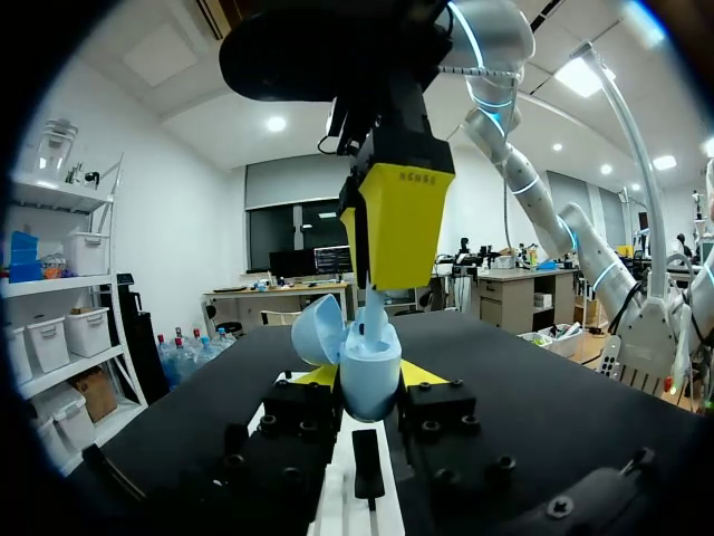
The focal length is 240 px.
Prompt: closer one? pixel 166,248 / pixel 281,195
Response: Pixel 166,248.

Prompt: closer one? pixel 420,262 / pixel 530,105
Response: Pixel 420,262.

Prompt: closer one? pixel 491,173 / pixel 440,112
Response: Pixel 440,112.

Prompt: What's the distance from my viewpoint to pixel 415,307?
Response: 2.48 meters.

